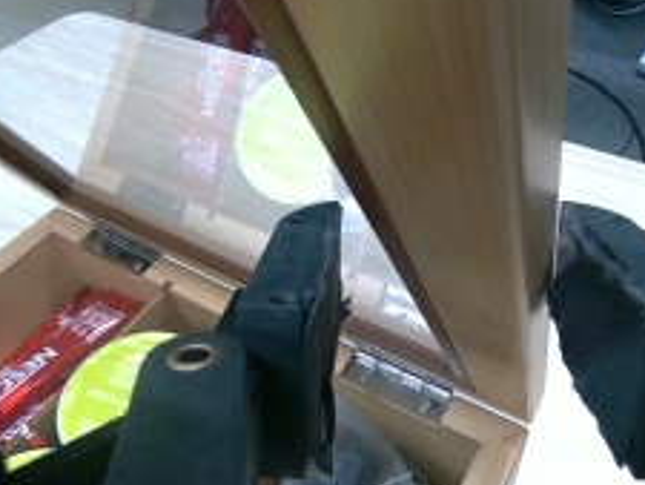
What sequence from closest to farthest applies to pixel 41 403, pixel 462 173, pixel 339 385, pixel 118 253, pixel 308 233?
1. pixel 462 173
2. pixel 308 233
3. pixel 339 385
4. pixel 41 403
5. pixel 118 253

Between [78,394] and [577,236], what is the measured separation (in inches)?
7.63

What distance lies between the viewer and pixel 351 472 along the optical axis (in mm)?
201

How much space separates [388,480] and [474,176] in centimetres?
16.5

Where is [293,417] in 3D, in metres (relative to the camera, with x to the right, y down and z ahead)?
(-0.003, 0.021, 0.075)

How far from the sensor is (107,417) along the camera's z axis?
223mm

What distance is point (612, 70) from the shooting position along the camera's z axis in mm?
1535

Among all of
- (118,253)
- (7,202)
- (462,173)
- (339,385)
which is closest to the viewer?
(462,173)

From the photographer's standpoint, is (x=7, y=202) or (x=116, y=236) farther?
(x=7, y=202)

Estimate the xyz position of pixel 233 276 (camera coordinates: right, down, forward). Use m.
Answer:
(-0.034, 0.013, 0.256)

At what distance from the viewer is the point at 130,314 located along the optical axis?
0.924ft

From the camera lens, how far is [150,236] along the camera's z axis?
0.894ft

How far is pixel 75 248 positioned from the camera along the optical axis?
28.8cm

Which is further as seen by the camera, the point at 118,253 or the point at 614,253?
the point at 118,253

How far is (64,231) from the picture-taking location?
0.948 ft

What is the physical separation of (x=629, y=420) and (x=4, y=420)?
0.24 m

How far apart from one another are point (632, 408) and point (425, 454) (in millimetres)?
159

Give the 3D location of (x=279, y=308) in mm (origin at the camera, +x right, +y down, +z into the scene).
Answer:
(-5, 7, 72)

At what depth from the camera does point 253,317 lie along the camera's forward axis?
0.07m

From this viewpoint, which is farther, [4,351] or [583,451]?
[4,351]

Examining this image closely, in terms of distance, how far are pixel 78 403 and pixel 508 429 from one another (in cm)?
14.6

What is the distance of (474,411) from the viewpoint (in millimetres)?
208

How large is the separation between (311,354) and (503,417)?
152 mm
